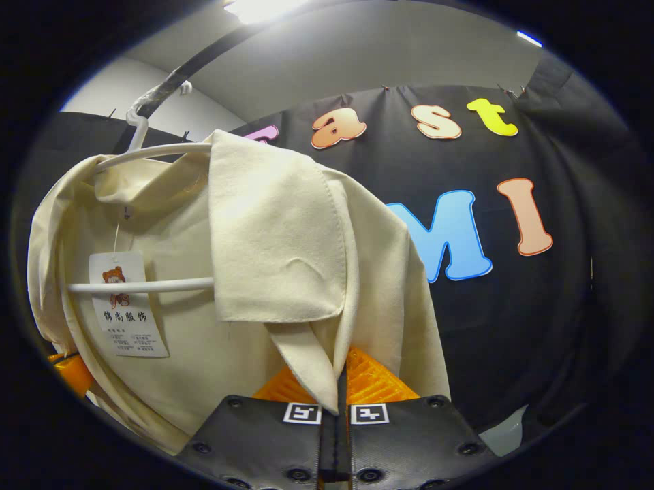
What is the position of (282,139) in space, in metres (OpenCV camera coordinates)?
(-0.192, -0.506, 0.802)

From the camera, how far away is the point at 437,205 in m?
0.572

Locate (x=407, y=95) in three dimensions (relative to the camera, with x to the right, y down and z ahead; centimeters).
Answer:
(33.7, -74.2, 68.0)

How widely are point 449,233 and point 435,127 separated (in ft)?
1.519

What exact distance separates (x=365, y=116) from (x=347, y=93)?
232 millimetres

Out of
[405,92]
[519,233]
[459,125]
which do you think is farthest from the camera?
[405,92]

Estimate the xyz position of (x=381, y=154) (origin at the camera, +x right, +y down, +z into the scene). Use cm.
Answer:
(18.1, -34.6, 65.6)

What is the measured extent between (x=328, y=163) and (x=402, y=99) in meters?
0.491

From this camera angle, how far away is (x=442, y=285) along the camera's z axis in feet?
1.753

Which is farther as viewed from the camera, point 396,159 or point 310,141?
point 310,141

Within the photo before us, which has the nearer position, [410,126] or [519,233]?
[519,233]

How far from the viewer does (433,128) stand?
2.029 feet

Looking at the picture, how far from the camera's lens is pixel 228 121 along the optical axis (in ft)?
5.743

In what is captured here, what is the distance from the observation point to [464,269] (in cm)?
51.9

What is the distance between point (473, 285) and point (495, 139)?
2.039 ft

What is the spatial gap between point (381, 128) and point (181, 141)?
3.651ft

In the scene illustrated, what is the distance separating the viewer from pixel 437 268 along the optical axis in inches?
21.47

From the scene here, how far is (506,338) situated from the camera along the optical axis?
437mm

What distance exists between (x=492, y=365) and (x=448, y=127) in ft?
3.122

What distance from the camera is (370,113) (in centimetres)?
70.5

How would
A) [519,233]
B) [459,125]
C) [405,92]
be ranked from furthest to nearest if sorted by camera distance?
[405,92] > [459,125] > [519,233]

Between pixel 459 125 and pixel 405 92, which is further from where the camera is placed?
pixel 405 92

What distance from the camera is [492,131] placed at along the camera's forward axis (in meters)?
0.541
